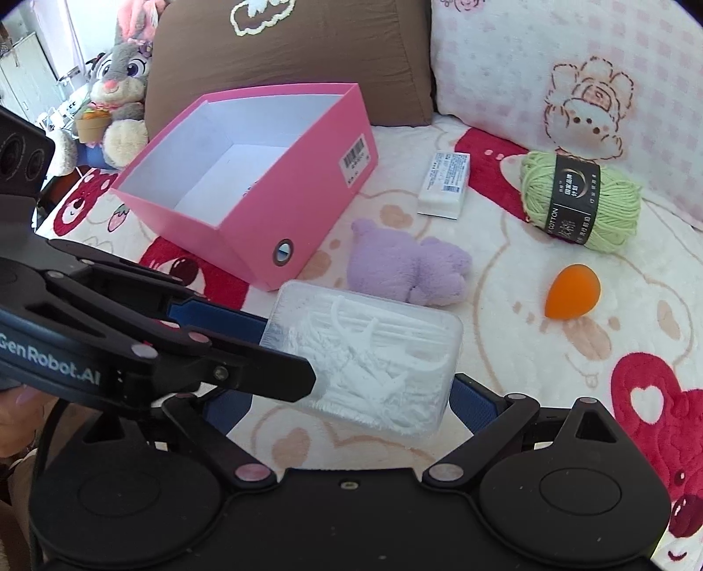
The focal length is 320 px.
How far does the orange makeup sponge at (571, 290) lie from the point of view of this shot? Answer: 0.207 meters
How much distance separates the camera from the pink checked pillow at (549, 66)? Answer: 0.216 meters
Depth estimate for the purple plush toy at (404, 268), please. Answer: 0.248 meters
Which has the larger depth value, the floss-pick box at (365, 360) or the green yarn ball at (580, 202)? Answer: The green yarn ball
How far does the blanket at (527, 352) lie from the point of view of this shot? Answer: 0.220 meters
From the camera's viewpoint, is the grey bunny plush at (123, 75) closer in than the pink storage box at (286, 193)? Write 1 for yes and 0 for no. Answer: 0
